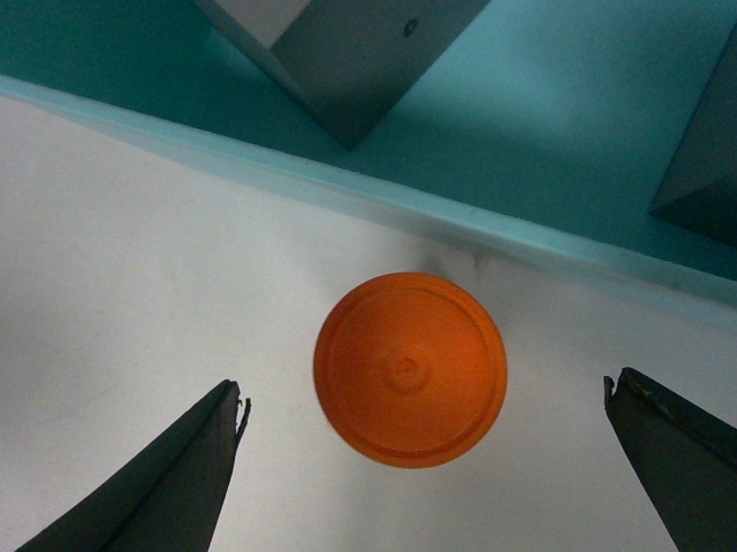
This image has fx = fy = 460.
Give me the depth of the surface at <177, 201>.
0.207 meters or so.
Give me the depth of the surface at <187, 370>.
0.202 meters or so.
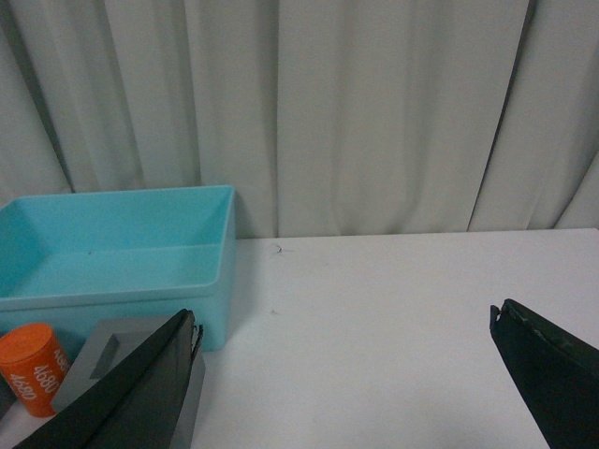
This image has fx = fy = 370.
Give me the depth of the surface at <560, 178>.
0.577 meters or so.
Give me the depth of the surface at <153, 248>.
0.591 meters or so.
